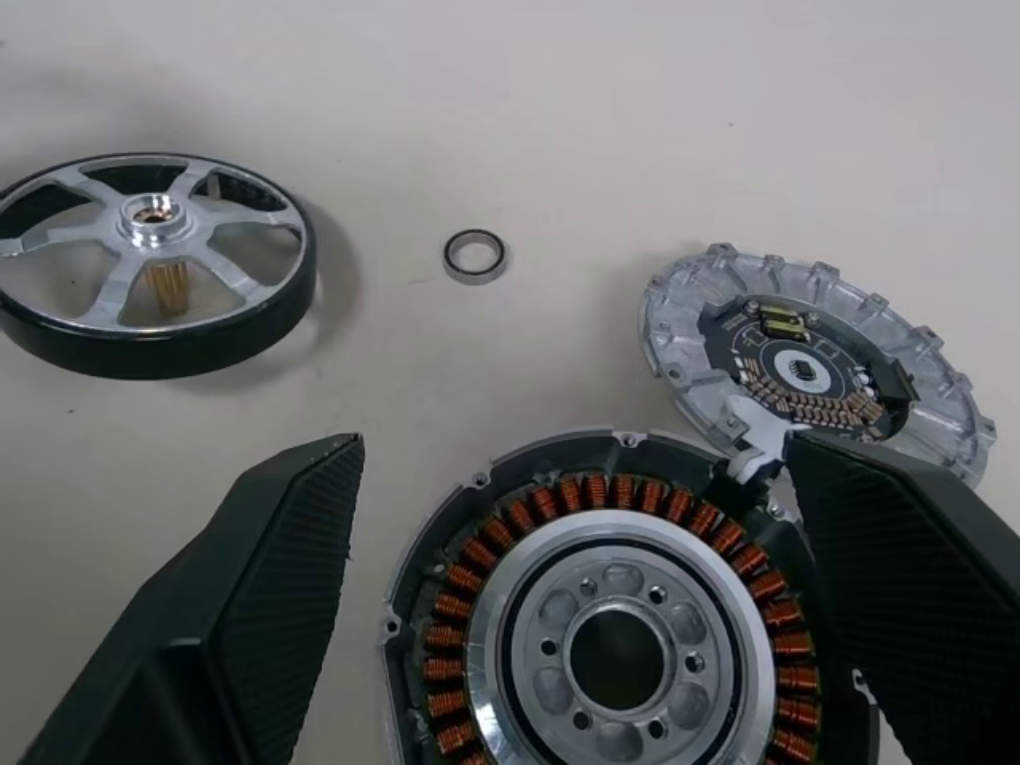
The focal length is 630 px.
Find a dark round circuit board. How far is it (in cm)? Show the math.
Pixel: (799, 359)
Edges: (702, 314), (905, 416)
Span in pixels = sqrt((905 - 702)^2 + (416 - 314)^2) = 227 px
Actual span ≈ 5.7 cm
Distance = focal length * actual span / span in pixels = 630 * 5.7 / 227 = 15.8 cm
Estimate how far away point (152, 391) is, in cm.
17.2
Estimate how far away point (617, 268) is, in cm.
19.1
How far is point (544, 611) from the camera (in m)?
0.127
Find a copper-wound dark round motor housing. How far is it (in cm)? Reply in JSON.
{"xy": [603, 601], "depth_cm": 12.8}
